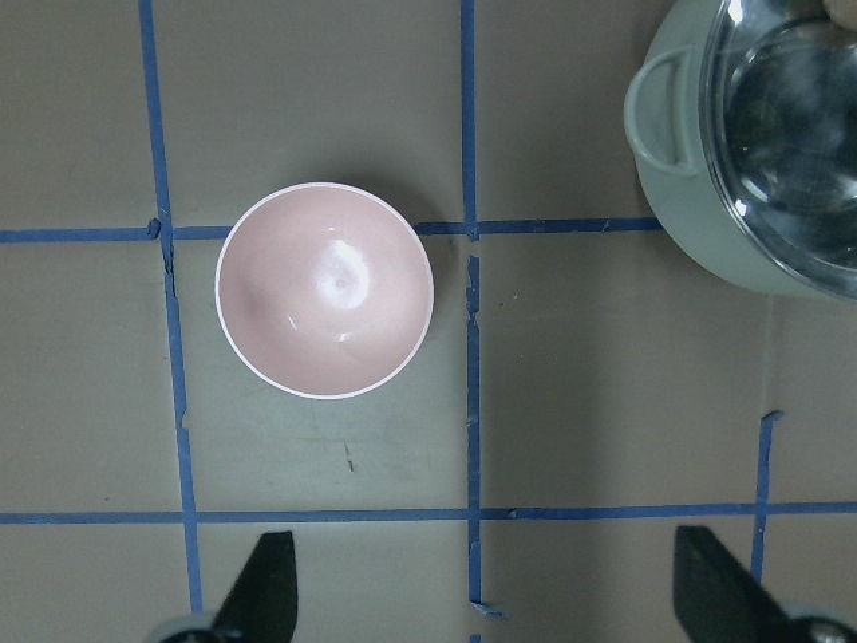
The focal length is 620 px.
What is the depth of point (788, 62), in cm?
42.0
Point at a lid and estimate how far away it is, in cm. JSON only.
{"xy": [778, 107], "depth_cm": 42.4}
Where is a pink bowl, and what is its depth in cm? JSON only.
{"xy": [326, 288], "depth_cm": 48.3}
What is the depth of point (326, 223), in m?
0.46
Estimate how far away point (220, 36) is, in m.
0.46
